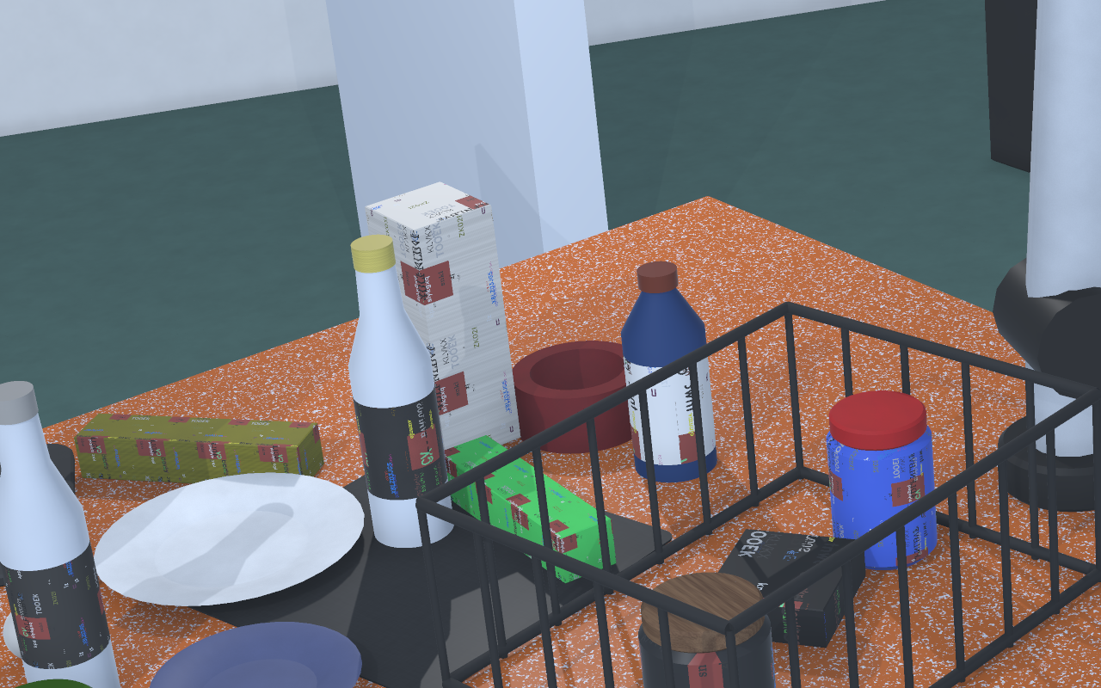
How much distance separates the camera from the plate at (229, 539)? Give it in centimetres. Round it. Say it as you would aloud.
One hundred eighty-eight centimetres.

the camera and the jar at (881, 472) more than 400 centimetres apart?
No.

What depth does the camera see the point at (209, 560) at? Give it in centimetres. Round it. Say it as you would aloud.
One hundred eighty-six centimetres.

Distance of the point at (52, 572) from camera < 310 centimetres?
Yes.

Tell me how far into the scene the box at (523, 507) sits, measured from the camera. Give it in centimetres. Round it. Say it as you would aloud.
One hundred eighty-one centimetres.

